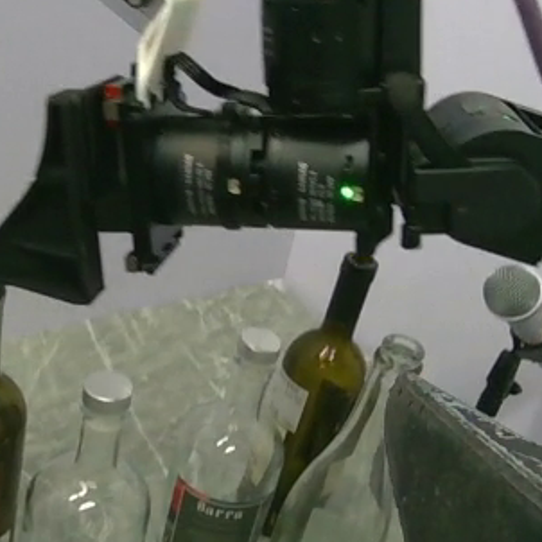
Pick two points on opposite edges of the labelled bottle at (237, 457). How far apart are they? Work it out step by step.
Actual size ≈ 7.8 cm
Endpoints: (186, 448), (280, 465)
Size in pixels = √((280 - 186)² + (465 - 448)²) = 96 px
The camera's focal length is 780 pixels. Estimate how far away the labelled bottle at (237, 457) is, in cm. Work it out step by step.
Depth = focal length × actual size / size in pixels = 780 × 7.8 / 96 = 63.4 cm
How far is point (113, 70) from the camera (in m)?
0.850
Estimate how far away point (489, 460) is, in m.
0.100
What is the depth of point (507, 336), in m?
0.944
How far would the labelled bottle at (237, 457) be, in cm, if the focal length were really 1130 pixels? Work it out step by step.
Depth = focal length × actual size / size in pixels = 1130 × 7.8 / 96 = 91.8 cm
